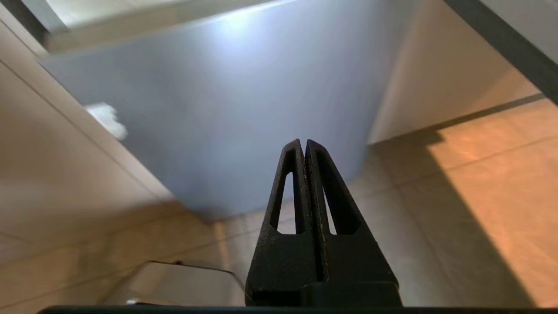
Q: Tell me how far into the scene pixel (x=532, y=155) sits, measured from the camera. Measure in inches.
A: approx. 42.8 in
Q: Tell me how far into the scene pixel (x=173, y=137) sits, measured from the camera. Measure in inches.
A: approx. 23.2 in
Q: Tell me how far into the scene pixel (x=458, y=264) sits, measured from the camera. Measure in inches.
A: approx. 36.2 in
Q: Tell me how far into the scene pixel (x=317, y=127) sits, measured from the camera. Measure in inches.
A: approx. 28.3 in
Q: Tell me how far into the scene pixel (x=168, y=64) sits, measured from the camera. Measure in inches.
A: approx. 17.6 in
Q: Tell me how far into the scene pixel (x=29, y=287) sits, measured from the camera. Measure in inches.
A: approx. 41.1 in
